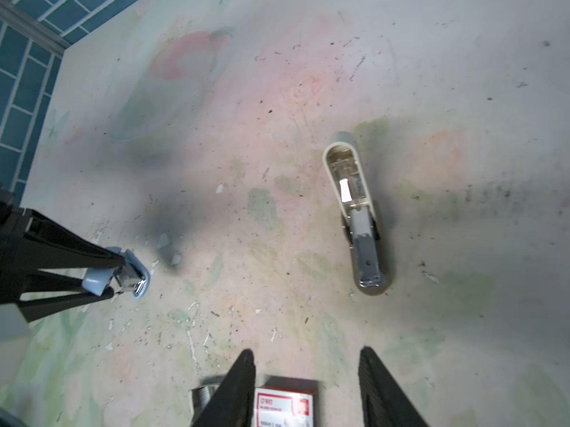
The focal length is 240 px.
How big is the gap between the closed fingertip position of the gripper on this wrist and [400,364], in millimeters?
113

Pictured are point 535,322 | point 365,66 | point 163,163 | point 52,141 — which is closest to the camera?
point 535,322

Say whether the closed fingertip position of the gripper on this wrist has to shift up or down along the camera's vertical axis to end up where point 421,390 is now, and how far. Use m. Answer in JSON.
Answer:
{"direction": "down", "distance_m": 0.058}

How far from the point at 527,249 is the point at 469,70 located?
135 mm

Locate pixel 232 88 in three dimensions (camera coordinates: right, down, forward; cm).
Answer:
(-6.5, -14.9, 31.9)

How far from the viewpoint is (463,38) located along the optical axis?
0.19 metres

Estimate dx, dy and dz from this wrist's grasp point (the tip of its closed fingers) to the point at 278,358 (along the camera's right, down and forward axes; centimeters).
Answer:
(-1.1, 6.4, 11.4)

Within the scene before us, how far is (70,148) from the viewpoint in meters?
0.51

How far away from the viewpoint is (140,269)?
243 mm

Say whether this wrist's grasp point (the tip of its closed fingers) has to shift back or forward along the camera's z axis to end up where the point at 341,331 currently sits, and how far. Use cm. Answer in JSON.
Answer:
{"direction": "forward", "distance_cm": 9.4}

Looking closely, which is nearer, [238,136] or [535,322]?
[535,322]

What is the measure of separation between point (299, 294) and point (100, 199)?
0.37m

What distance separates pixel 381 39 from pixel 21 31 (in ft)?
2.78

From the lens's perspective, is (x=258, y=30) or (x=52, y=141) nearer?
(x=258, y=30)

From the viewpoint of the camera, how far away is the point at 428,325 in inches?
6.25

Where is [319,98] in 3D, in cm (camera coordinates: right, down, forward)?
(3.7, -11.0, 25.0)

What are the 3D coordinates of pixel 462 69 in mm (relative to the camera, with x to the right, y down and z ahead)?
(144, -109, 188)

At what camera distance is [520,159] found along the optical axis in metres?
0.16

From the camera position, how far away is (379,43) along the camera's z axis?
23.1 cm

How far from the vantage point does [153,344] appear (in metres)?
0.28

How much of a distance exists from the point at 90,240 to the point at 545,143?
540mm

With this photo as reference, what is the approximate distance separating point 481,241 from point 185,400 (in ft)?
0.97

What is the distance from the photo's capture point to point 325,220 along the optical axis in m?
0.21

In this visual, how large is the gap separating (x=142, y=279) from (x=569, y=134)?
356 mm

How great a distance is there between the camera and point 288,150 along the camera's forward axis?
253 mm

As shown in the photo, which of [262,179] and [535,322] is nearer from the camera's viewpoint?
[535,322]

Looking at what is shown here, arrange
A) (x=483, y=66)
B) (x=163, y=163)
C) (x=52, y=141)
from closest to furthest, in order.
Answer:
1. (x=483, y=66)
2. (x=163, y=163)
3. (x=52, y=141)
